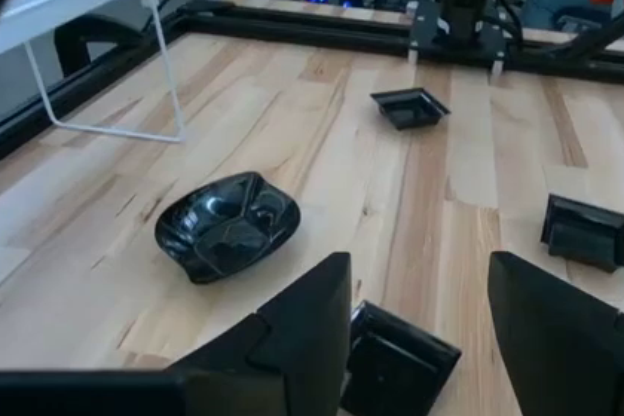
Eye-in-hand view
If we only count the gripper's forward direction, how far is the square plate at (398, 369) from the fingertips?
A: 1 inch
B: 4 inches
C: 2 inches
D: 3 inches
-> B
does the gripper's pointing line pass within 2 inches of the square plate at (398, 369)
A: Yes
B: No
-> B
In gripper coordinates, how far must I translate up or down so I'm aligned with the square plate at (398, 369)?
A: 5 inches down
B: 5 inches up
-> A
